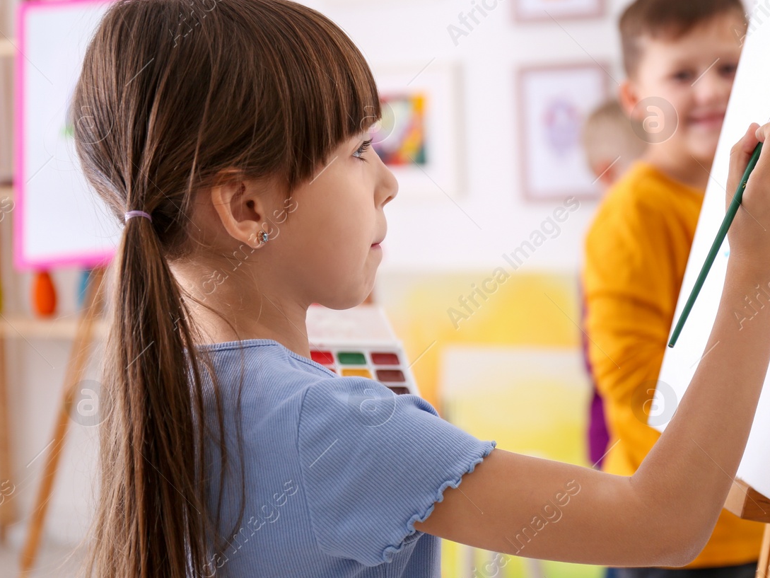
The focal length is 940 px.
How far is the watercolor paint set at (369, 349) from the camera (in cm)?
107.5
